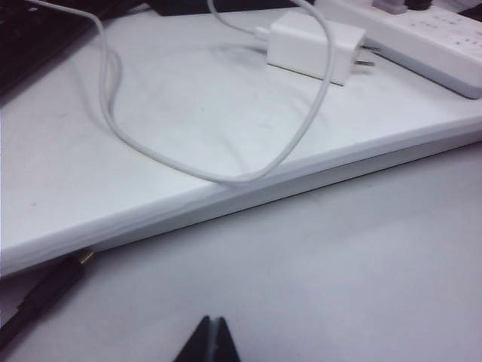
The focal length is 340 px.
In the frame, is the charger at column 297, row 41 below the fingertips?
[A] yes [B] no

[B] no

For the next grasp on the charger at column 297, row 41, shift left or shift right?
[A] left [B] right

[B] right

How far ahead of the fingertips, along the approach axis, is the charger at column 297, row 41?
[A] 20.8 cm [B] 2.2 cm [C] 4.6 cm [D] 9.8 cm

[A] 20.8 cm

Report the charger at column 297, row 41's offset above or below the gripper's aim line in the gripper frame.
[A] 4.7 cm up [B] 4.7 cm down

[A] 4.7 cm up

